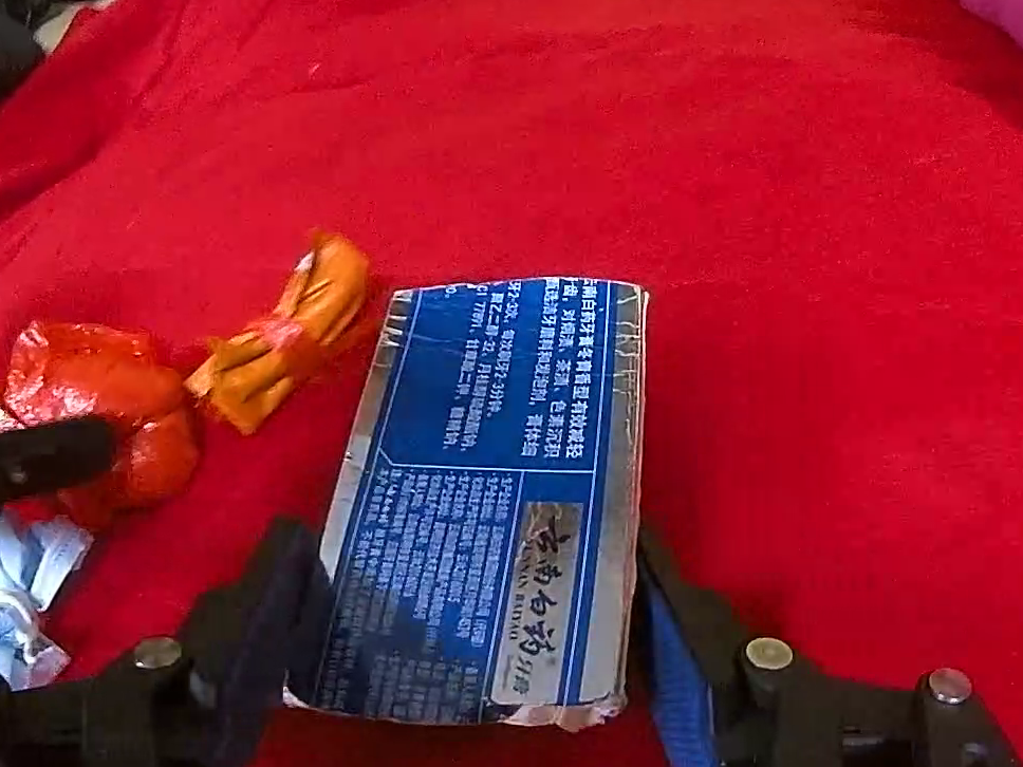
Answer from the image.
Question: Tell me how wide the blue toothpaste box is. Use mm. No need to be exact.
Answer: Approx. 53 millimetres.

